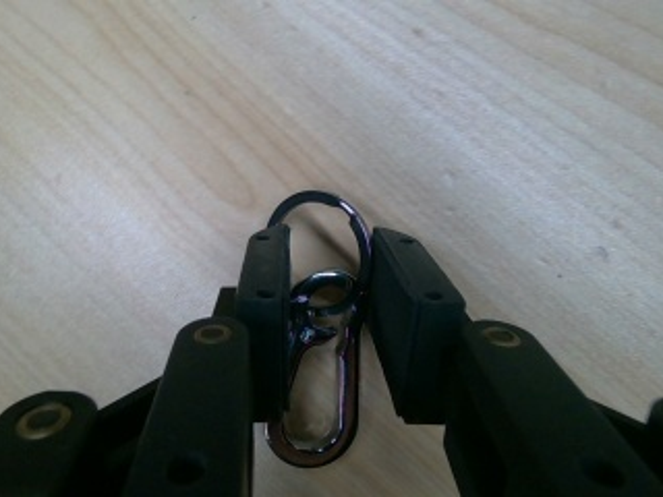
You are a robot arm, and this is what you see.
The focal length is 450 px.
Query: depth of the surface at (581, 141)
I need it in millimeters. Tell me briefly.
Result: The surface at (581, 141) is at a depth of 116 millimeters.
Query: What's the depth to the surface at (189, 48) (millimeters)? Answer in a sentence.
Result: Seen from the camera, the surface at (189, 48) lies at a depth of 117 millimeters.
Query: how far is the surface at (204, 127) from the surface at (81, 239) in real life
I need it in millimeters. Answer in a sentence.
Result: The segment joining the surface at (81, 239) and the surface at (204, 127) has a length of 45 millimeters.
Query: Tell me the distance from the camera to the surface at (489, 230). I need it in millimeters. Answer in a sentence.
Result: From where the picture was taken, the surface at (489, 230) is about 115 millimeters away.
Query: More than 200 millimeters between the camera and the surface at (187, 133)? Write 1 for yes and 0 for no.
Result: 0
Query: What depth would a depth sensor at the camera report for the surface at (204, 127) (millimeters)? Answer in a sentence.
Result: Looking through the camera, the surface at (204, 127) is about 116 millimeters away.
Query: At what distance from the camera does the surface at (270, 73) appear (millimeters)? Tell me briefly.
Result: The scene depth at the surface at (270, 73) is 117 millimeters.
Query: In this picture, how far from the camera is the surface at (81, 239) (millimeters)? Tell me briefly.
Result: The surface at (81, 239) is at a depth of 116 millimeters.
